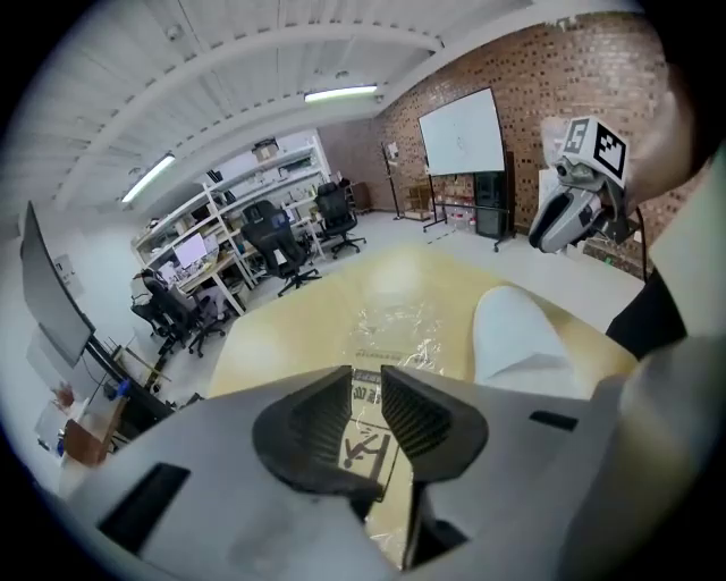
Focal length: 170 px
<question>How much more remote from the camera is pixel 441,166 than pixel 486,196?</question>
<answer>0.27 metres</answer>
<question>Camera-to-pixel 286,153 range?</question>
<answer>2.19 metres</answer>
<question>If I'm looking through this camera, how far away is pixel 247,253?</question>
<answer>2.56 metres</answer>
<question>For this image, determine the depth of pixel 368,235.</question>
<answer>3.25 metres</answer>
<question>Where along the depth axis is pixel 437,325, counting from the camera?</question>
<answer>0.24 metres</answer>
